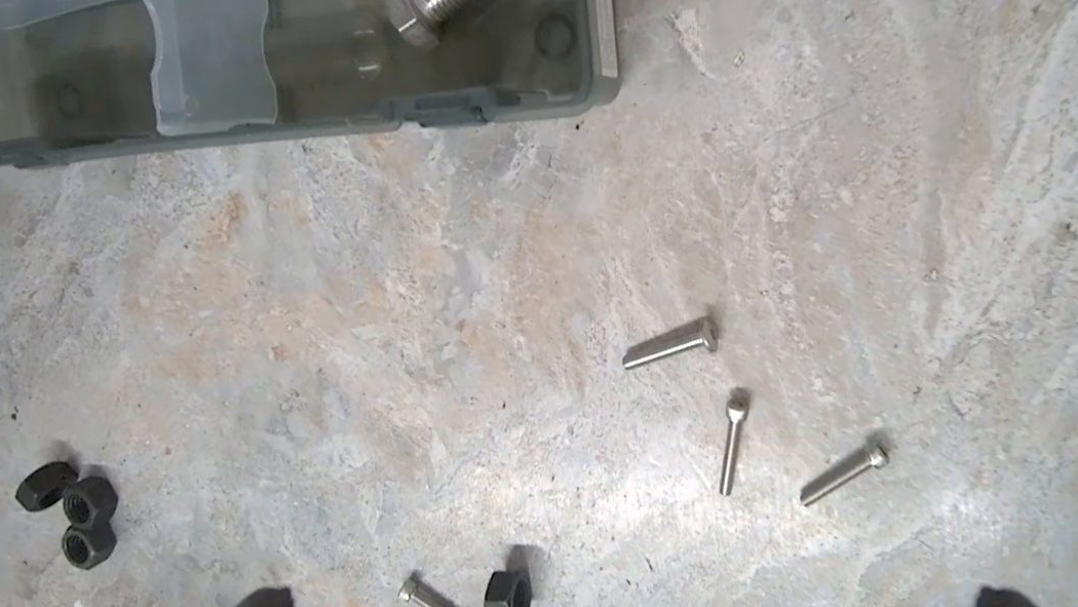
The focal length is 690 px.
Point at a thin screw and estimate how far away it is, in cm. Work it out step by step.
Pixel: (864, 459)
Opposite edges: (800, 496), (884, 450)
Apparent span = √((884 - 800)² + (496 - 450)²) = 96 px
Real span ≈ 3.5 cm
Distance = focal length · real span / apparent span = 690 · 3.5 / 96 = 25.2 cm
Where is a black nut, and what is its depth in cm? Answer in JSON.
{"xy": [50, 481], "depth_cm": 34.3}
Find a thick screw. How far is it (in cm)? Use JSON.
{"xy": [427, 1], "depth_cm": 24.9}
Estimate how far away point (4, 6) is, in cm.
28.5
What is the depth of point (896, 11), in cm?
22.4
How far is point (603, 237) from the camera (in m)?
0.262
